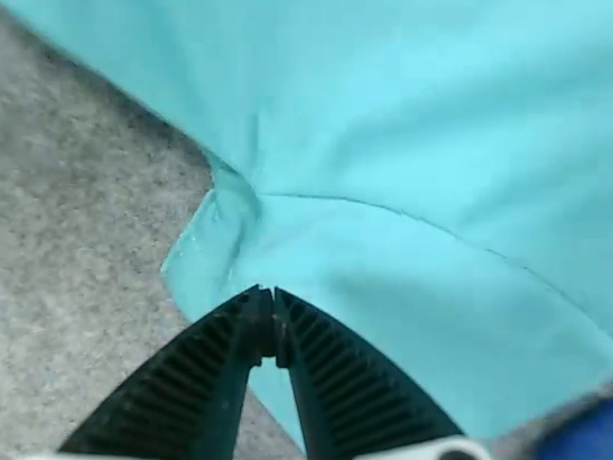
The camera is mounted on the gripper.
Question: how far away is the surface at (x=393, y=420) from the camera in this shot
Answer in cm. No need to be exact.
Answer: The depth is 9 cm.

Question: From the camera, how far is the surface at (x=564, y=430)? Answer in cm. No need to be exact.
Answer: It's about 19 cm away.

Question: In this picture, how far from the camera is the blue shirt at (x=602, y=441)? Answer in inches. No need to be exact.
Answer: Roughly 7 in.

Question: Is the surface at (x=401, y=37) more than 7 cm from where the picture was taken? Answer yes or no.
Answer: Yes

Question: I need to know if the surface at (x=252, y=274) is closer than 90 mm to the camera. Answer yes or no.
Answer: No

